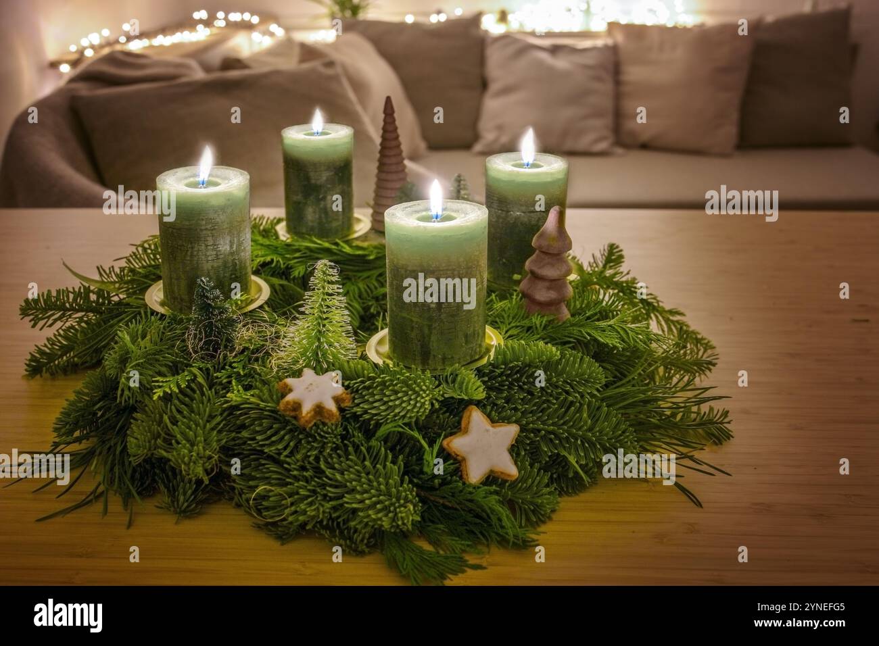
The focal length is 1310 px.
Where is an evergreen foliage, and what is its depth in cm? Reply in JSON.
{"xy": [389, 412], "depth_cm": 84.9}
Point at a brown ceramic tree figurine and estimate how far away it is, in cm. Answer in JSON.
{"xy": [387, 167], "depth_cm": 112.2}
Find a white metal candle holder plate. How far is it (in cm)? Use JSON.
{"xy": [383, 350], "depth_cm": 91.5}
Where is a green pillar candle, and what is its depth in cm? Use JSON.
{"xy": [436, 283], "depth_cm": 86.1}
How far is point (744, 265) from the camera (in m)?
1.24
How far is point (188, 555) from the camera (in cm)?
81.8
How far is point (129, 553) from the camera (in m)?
0.82
